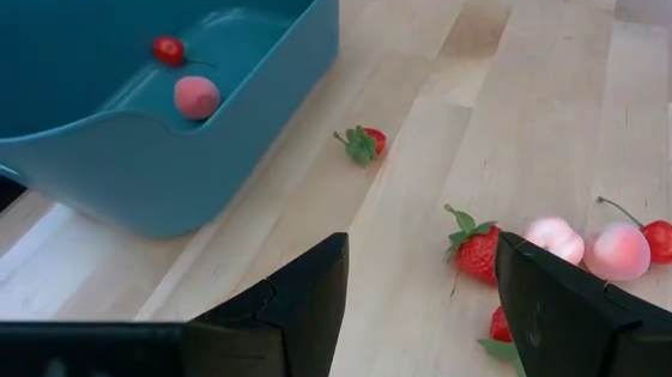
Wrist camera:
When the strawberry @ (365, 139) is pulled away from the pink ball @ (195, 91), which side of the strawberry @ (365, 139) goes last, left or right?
left

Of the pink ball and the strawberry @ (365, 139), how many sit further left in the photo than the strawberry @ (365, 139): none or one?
one

